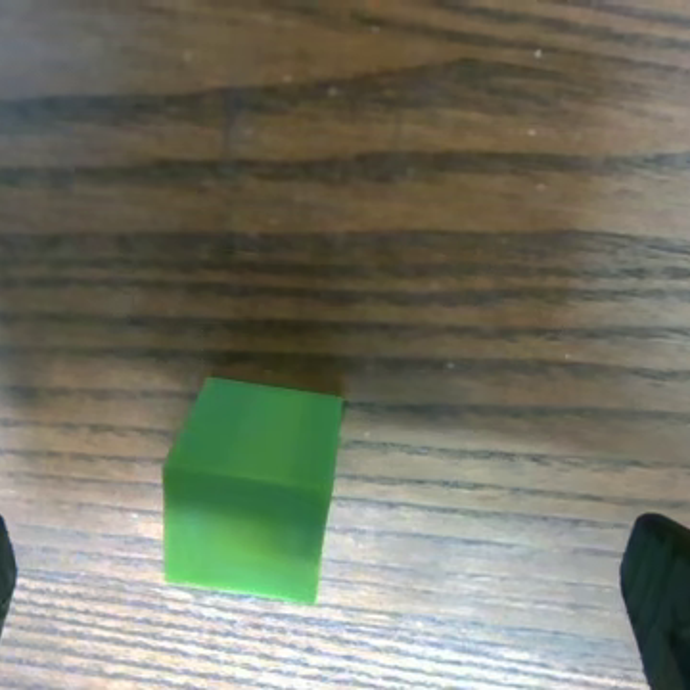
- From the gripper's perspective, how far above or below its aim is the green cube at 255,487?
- 1.2 centimetres up
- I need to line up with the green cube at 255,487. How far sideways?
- 1.0 centimetres to the left
